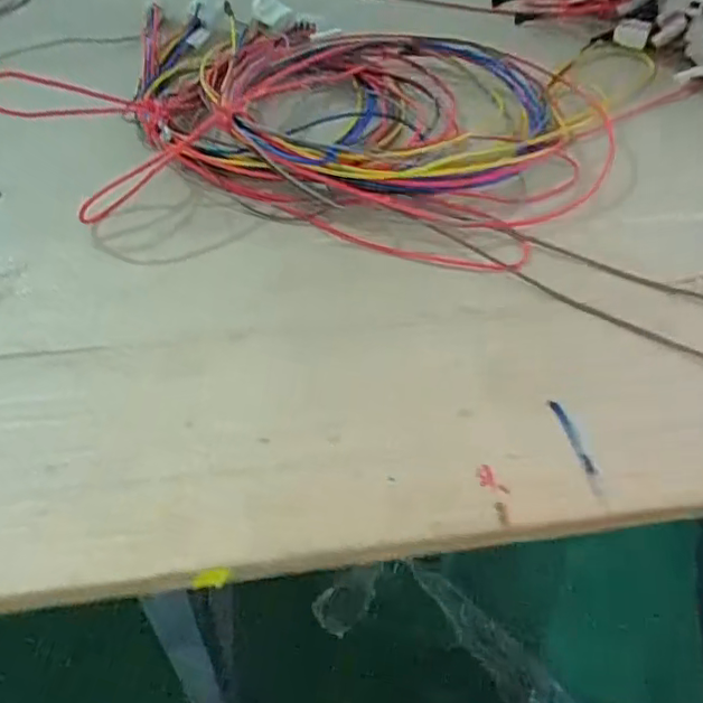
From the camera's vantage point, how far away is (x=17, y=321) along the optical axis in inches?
12.04

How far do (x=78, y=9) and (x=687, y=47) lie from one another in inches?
20.43

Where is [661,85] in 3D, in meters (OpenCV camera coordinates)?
(0.234, -0.201, 0.486)

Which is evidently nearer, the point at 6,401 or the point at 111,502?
the point at 111,502

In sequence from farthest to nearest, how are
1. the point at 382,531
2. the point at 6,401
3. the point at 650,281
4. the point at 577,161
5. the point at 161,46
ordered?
the point at 161,46 > the point at 577,161 > the point at 650,281 > the point at 6,401 > the point at 382,531

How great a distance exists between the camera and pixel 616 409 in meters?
0.286

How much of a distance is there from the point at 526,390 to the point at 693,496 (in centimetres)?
7.8

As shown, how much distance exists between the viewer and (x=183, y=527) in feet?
0.798

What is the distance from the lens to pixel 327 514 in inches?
9.74

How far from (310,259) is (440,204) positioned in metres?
0.081

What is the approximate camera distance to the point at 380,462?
0.265 meters

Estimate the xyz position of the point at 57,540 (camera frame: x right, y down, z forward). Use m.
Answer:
(-0.108, 0.069, 0.237)

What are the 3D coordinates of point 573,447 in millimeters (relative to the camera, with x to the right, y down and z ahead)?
(94, 40, 273)

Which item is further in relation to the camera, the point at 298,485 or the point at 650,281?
the point at 650,281

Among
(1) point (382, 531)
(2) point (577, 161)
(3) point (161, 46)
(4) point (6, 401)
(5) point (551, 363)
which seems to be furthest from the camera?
(3) point (161, 46)

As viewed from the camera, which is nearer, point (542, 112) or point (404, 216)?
point (404, 216)

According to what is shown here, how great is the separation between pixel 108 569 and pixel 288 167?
23.2cm

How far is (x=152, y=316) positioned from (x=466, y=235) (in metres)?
0.172

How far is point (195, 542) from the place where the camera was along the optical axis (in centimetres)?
23.9

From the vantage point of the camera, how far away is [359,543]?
24.3 centimetres

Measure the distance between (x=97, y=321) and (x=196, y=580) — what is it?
0.446 ft

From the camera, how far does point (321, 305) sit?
12.77 inches

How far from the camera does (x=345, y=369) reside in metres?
0.295
